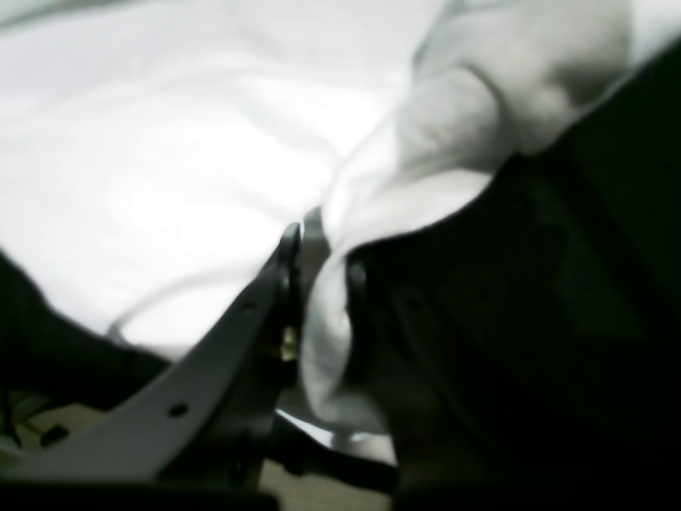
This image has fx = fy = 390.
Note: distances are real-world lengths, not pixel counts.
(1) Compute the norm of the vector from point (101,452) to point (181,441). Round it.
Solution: 1 cm
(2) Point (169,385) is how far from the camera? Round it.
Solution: 6 cm
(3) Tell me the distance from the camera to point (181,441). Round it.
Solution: 5 cm
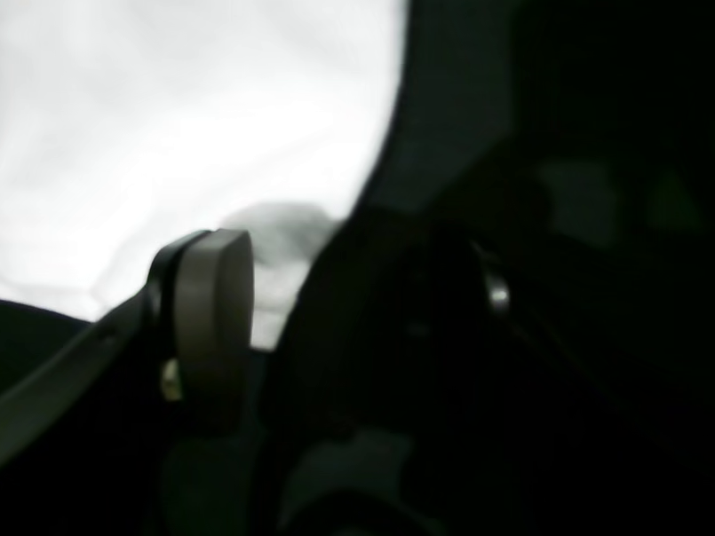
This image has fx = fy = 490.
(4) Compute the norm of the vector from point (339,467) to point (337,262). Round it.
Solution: 6 cm
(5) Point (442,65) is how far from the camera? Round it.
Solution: 12 cm
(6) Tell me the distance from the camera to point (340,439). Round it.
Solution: 13 cm
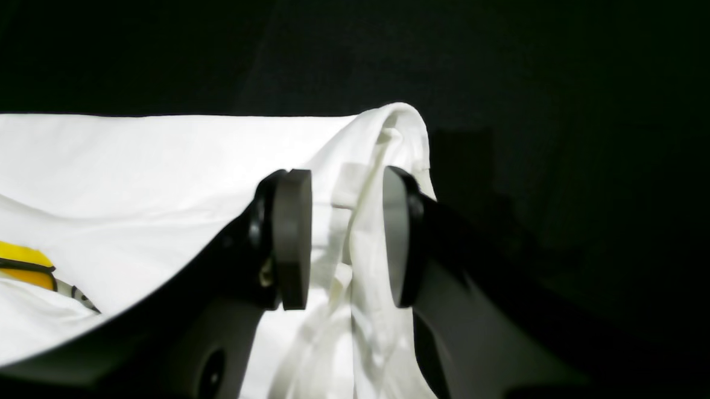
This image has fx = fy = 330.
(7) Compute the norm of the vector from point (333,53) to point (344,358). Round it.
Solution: 21 cm
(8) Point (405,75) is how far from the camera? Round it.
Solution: 24 cm
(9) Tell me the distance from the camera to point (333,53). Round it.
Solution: 24 cm
